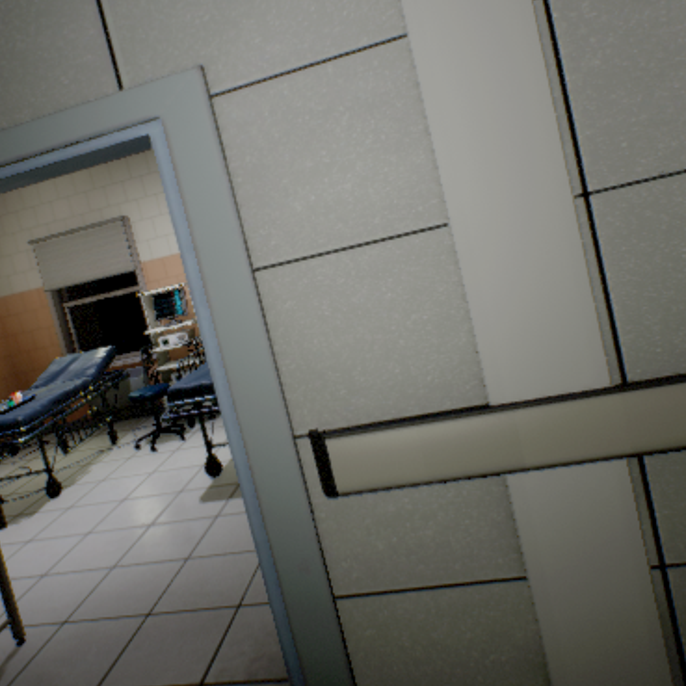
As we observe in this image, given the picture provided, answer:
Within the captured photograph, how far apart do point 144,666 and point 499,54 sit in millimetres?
2820

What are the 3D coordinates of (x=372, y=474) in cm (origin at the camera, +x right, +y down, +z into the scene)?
(7, 35, 166)

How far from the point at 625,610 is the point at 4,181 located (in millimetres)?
2117

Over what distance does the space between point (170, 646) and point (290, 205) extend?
7.46 ft

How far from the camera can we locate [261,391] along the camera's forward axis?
168 centimetres

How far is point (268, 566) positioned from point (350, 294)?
85 cm

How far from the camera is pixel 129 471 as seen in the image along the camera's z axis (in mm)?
5438

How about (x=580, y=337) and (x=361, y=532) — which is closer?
(x=580, y=337)

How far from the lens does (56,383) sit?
603 centimetres

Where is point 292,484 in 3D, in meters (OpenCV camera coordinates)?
(-0.15, 0.39, 1.73)

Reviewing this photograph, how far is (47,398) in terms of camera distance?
521 centimetres

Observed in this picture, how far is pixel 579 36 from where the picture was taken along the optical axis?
4.56 feet

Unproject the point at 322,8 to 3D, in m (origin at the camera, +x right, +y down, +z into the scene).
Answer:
(-0.06, -0.87, 1.45)

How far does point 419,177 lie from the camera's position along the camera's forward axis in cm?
152

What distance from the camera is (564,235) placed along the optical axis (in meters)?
1.47

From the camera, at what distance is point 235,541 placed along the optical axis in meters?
3.70

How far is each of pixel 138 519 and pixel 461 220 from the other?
3698 millimetres

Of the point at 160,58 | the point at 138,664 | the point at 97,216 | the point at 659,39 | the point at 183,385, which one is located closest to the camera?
the point at 659,39

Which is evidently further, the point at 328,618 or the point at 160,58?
the point at 328,618

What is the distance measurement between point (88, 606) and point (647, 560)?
2902 millimetres

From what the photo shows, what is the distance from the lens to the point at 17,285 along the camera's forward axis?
286 inches

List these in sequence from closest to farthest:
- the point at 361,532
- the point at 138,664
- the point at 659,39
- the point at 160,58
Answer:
1. the point at 659,39
2. the point at 160,58
3. the point at 361,532
4. the point at 138,664

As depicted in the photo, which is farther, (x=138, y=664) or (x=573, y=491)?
(x=138, y=664)
